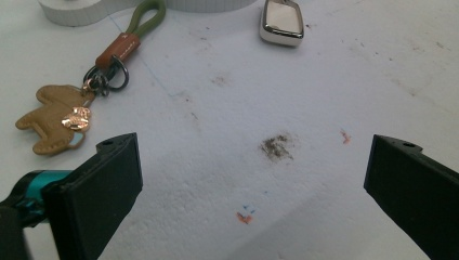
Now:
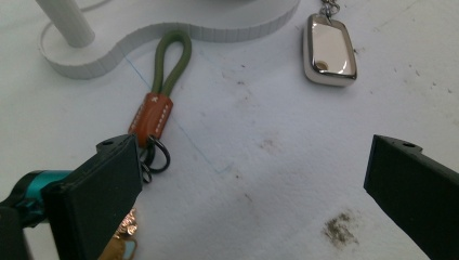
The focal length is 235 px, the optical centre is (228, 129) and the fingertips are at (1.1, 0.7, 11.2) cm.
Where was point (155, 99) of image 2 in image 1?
[125, 36]
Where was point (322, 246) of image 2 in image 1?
[257, 158]
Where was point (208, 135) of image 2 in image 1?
[167, 70]
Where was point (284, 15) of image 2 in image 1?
out of view
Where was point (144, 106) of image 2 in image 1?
[115, 41]
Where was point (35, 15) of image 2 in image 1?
out of view
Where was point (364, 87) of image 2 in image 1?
[312, 49]
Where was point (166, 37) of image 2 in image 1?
[145, 2]
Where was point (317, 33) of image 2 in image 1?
[273, 7]
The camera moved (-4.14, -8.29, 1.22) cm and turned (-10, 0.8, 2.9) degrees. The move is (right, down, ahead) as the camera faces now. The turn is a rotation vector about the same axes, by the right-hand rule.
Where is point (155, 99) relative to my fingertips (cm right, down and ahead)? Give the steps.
Same point in image 1: (125, 36)
Lens distortion: small
With the camera's turn undone = (125, 36) rotated by (10, -0.8, -2.9) degrees = (105, -10)
Parallax in y = -10 - 99 = -109 px
Pixels from centre = -10 - 129 = -139 px
Depth = (focal length * move down - pixels from centre * move ahead) / parallax = (235 * (-8.29) - (-139) * 1.22) / (-109) = (-1948.15 - (-169.58)) / (-109) = -1778.57 / (-109) = 16.3 cm
Right of the camera = (x - centre x) * depth / focal length = (155 - 228) * 16.3 / 235 = -5.1 cm
Down from the camera = (y - centre y) * depth / focal length = (99 - 129) * 16.3 / 235 = -2.1 cm
From the fingertips = (right, down, depth) - fingertips = (-5.1, -2.1, 16.3) - (1.1, 0.7, 11.2) = (-6.2, -2.8, 5.1) cm
Between the fingers? no
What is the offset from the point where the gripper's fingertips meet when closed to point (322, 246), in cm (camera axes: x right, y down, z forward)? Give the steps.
Same point in image 1: (257, 158)
Lens distortion: small
With the camera's turn undone = (257, 158) rotated by (10, -0.8, -2.9) degrees = (254, 115)
Parallax in y = 115 - 246 = -131 px
Pixels from centre = 115 - 129 = -14 px
Depth = (focal length * move down - pixels from centre * move ahead) / parallax = (235 * (-8.29) - (-14) * 1.22) / (-131) = (-1948.15 - (-17.08)) / (-131) = -1931.07 / (-131) = 14.7 cm
Right of the camera = (x - centre x) * depth / focal length = (322 - 228) * 14.7 / 235 = 5.9 cm
Down from the camera = (y - centre y) * depth / focal length = (246 - 129) * 14.7 / 235 = 7.3 cm
From the fingertips = (right, down, depth) - fingertips = (5.9, 7.3, 14.7) - (1.1, 0.7, 11.2) = (4.8, 6.6, 3.5) cm
Between the fingers? no
